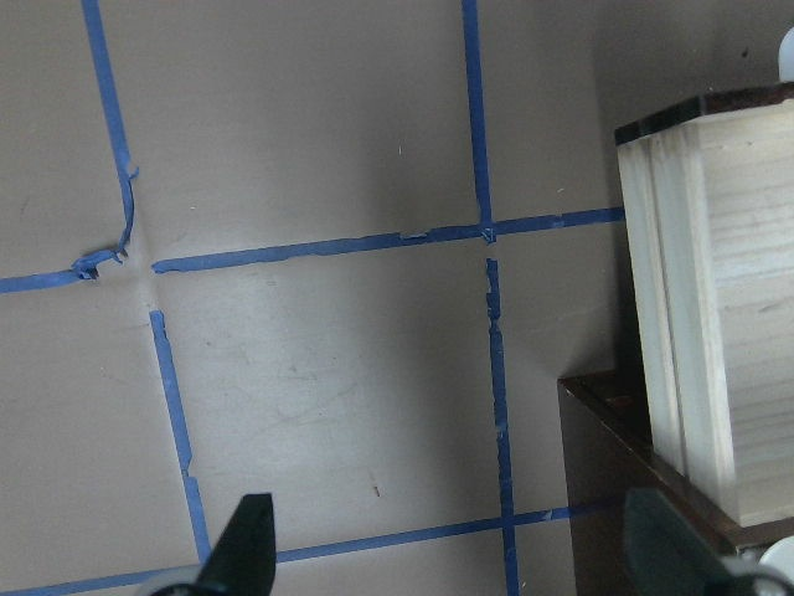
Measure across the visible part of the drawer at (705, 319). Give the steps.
Real span ≈ 18.8 cm
Edge pixels: (705, 97), (705, 494)
Span in the image = 494 − 97 = 397 px
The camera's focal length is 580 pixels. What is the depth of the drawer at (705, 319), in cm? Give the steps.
Distance from the camera = focal length × real span ÷ span in the image = 580 × 18.8 ÷ 397 = 27.5 cm
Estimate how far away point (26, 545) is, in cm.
43.1
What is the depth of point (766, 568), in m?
0.239
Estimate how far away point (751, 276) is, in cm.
31.7
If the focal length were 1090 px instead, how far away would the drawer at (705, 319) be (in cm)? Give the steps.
Distance from the camera = focal length × real span ÷ span in the image = 1090 × 18.8 ÷ 397 = 51.6 cm
